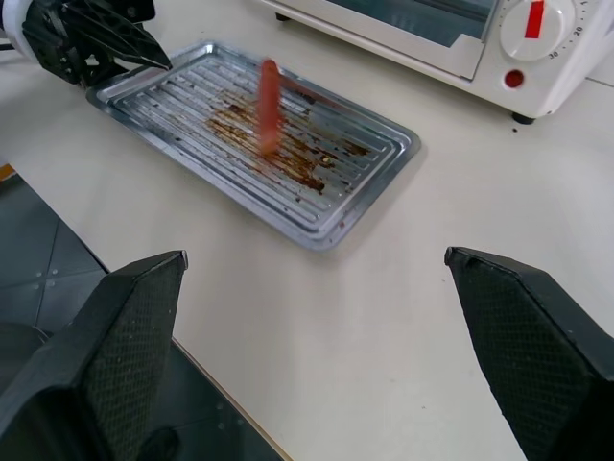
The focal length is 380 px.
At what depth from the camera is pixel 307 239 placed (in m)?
0.25

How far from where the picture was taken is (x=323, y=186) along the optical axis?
27.6 centimetres

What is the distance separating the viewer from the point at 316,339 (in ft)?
0.70

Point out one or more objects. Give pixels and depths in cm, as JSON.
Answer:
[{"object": "tray", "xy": [191, 114], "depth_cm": 32.6}]

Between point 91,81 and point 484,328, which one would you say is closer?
point 484,328

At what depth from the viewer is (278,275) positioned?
0.774 feet

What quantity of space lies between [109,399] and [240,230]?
0.20m

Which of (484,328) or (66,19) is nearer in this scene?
(484,328)

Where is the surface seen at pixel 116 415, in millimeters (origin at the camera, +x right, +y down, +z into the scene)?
(-31, 31, 62)

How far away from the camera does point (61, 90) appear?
1.212 feet

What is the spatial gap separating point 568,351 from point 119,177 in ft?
1.01

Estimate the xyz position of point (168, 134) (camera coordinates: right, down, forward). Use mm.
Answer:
(-110, -78, 310)

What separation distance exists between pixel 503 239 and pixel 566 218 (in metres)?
0.05

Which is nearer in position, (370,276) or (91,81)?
(370,276)

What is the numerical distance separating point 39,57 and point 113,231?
16.5cm

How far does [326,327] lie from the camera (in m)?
0.22

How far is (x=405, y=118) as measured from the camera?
1.082 ft

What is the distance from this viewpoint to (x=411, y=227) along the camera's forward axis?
25.3 centimetres
